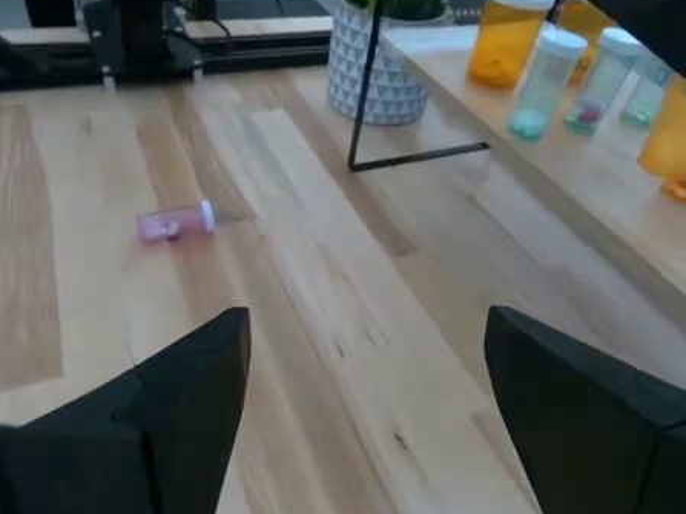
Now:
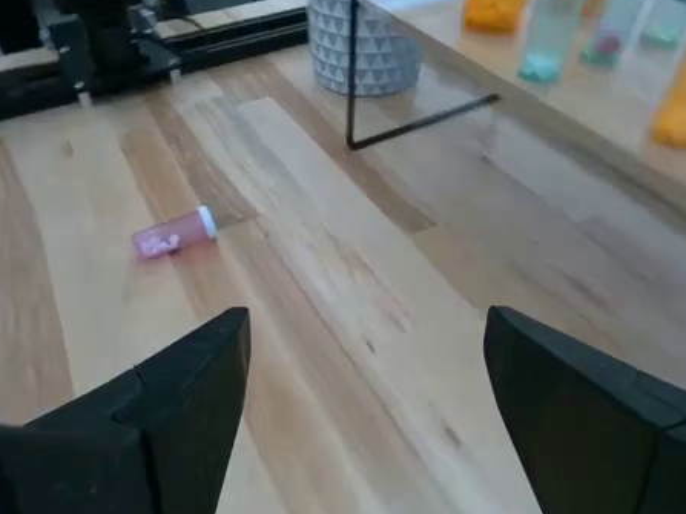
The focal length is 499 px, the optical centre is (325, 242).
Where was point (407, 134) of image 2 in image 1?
[405, 165]
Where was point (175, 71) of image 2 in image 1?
[198, 71]
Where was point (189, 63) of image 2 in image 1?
[212, 66]
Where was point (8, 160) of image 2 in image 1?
[28, 127]
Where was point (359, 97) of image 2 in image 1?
[366, 123]
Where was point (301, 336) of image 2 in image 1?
[279, 333]
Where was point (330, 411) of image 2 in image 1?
[295, 404]
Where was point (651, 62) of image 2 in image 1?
[622, 135]
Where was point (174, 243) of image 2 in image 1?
[173, 230]
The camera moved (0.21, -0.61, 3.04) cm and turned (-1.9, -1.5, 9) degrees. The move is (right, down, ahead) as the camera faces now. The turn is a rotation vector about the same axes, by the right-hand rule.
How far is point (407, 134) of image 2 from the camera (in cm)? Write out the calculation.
Match in image 1: (405, 165)
Lens distortion: small
Corrected for the turn = (405, 165) rotated by (1.9, 1.5, -9) degrees = (404, 135)
Parallax in x = 404 − 407 = -3 px, too small to triangulate
Depth by eye ≈ 51.3 cm
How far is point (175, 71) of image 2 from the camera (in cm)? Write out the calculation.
Match in image 1: (198, 71)
Lens distortion: small
Corrected for the turn = (198, 71) rotated by (1.9, 1.5, -9) degrees = (184, 75)
Parallax in x = 184 − 175 = 9 px, too small to triangulate
Depth by eye ≈ 59.0 cm
